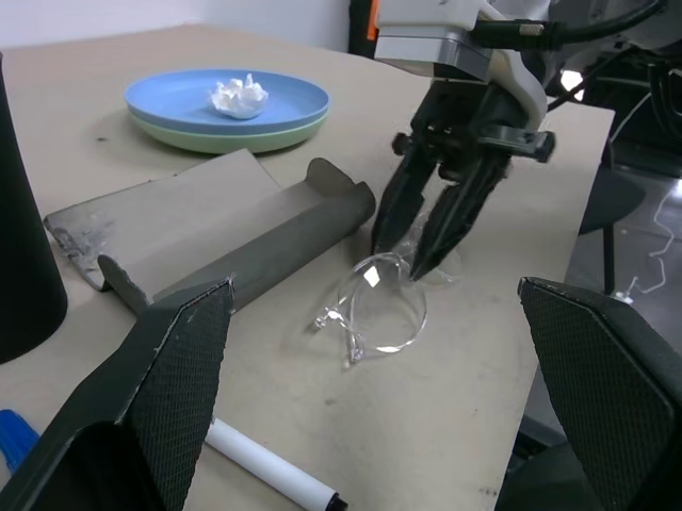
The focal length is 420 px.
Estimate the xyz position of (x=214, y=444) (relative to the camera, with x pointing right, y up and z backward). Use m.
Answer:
(-0.049, -0.072, -0.161)

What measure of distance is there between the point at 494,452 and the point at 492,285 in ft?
0.363

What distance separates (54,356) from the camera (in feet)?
0.629

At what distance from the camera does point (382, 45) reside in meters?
0.199

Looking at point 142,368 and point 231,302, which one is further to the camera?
point 231,302

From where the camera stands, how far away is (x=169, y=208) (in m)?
0.286

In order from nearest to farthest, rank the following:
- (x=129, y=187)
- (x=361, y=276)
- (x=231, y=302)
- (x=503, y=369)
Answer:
(x=231, y=302) < (x=503, y=369) < (x=361, y=276) < (x=129, y=187)

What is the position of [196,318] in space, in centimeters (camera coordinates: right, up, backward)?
(-2.7, -1.1, -7.8)

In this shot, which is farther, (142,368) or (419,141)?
(419,141)

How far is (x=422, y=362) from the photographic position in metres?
0.210

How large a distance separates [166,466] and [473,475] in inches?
5.54

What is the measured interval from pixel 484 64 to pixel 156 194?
228mm

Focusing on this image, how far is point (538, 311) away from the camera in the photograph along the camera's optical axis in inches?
3.73

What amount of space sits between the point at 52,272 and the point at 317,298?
0.426 feet

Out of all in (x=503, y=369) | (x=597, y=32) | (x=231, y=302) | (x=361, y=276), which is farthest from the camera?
(x=361, y=276)

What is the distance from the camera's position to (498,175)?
0.744 ft

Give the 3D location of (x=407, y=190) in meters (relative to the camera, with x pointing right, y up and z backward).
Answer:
(0.040, 0.041, -0.256)

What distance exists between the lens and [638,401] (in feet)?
0.201

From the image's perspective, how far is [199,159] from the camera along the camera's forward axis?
37.2 centimetres

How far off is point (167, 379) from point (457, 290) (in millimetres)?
212

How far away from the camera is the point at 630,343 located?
0.066m

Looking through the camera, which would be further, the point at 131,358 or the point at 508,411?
the point at 508,411

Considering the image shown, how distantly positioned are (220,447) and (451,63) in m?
0.185
